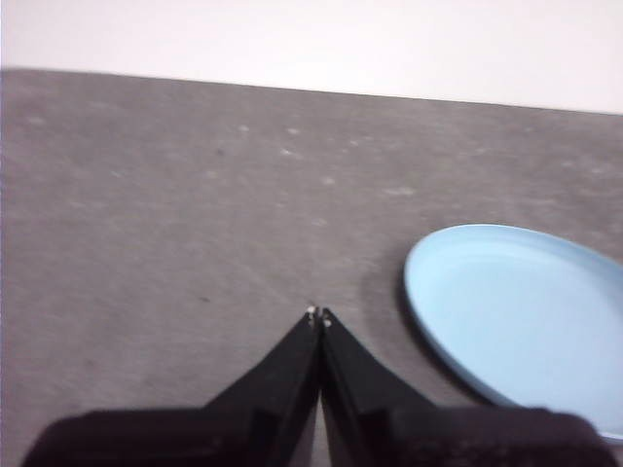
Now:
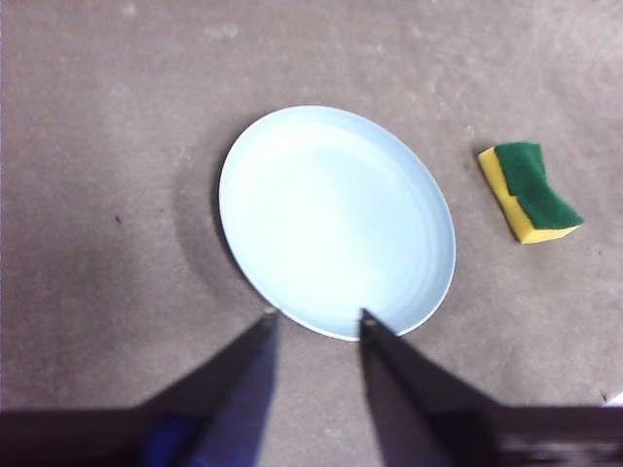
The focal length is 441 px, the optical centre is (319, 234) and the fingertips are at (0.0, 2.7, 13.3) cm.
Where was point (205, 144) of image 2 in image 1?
[389, 257]
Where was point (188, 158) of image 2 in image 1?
[374, 265]
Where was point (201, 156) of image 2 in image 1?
[385, 264]
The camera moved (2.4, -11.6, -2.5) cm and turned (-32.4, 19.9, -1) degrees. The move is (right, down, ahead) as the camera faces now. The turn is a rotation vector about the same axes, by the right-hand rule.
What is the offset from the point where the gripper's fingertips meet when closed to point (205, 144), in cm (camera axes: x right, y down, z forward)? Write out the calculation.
Match in image 1: (389, 257)
Lens distortion: small
With the camera's turn undone = (389, 257) rotated by (32.4, -19.9, 1) degrees = (231, -18)
Parallax in y = -18 - 144 = -162 px
Pixels from centre = -18 - 234 = -252 px
Depth = (focal length * move down - pixels from centre * move ahead) / parallax = (441 * (-11.6) - (-252) * (-2.5)) / (-162) = (-5115.6 - 630) / (-162) = -5745.6 / (-162) = 35.5 cm
Right of the camera = (x - centre x) * depth / focal length = (205 - 319) * 35.5 / 441 = -9.2 cm
Down from the camera = (y - centre y) * depth / focal length = (144 - 234) * 35.5 / 441 = -7.2 cm
Offset = (right, down, depth) - fingertips = (-9.2, -7.2, 35.5) - (0.0, 2.7, 13.3) = (-9.2, -9.9, 22.2) cm
Would closing now pinch that exact spot? no
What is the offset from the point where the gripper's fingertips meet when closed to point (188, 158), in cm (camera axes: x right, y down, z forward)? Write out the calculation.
Match in image 1: (374, 265)
Lens distortion: small
With the camera's turn undone = (374, 265) rotated by (32.4, -19.9, 1) degrees = (213, -10)
Parallax in y = -10 - 158 = -168 px
Pixels from centre = -10 - 234 = -244 px
Depth = (focal length * move down - pixels from centre * move ahead) / parallax = (441 * (-11.6) - (-244) * (-2.5)) / (-168) = (-5115.6 - 610) / (-168) = -5725.6 / (-168) = 34.1 cm
Right of the camera = (x - centre x) * depth / focal length = (188 - 319) * 34.1 / 441 = -10.1 cm
Down from the camera = (y - centre y) * depth / focal length = (158 - 234) * 34.1 / 441 = -5.9 cm
Offset = (right, down, depth) - fingertips = (-10.1, -5.9, 34.1) - (0.0, 2.7, 13.3) = (-10.1, -8.6, 20.8) cm
Would closing now pinch that exact spot? no
